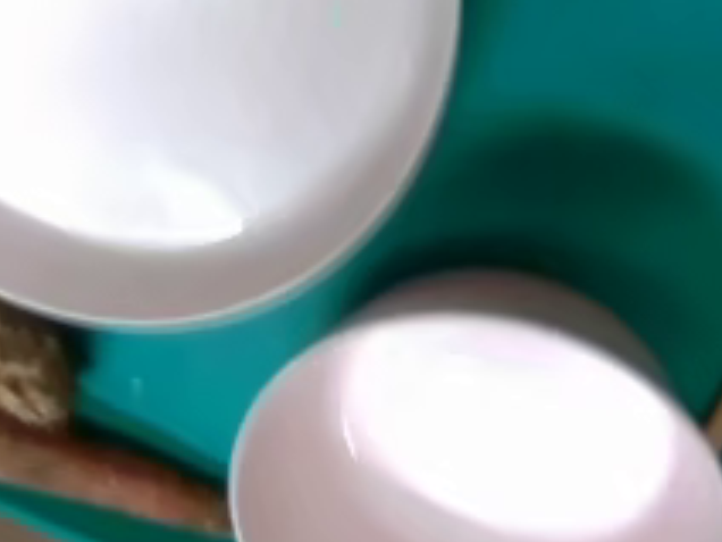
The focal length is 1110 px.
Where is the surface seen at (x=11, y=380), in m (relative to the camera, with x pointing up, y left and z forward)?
(-0.030, 0.096, 0.305)

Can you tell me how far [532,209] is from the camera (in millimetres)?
279

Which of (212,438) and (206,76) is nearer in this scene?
(206,76)

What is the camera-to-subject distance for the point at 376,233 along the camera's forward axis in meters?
0.29

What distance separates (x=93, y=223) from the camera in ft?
1.00

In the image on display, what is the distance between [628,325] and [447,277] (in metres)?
0.05

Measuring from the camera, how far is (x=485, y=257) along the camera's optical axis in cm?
28.7

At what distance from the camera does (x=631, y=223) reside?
0.27m

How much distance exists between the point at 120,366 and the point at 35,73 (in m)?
0.09

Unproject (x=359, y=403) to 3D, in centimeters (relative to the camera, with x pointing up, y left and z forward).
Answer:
(-3.6, 0.1, 30.4)

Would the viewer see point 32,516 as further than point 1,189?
Yes

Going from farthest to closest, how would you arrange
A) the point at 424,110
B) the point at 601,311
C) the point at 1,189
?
the point at 1,189 → the point at 601,311 → the point at 424,110

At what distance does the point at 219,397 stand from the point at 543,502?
0.316 ft

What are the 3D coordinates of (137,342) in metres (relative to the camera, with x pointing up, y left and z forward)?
(-0.021, 0.065, 0.323)

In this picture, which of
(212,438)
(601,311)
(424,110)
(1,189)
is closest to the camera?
(424,110)

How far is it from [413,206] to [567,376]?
0.06 m

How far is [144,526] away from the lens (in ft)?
1.11

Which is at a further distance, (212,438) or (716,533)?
(212,438)

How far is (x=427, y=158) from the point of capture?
27.9 centimetres

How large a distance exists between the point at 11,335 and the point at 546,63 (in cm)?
16.0

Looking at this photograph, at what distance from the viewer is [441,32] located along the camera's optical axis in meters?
0.25

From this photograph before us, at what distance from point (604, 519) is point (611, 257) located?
0.07 m

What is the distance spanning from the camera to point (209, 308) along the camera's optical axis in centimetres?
28.7
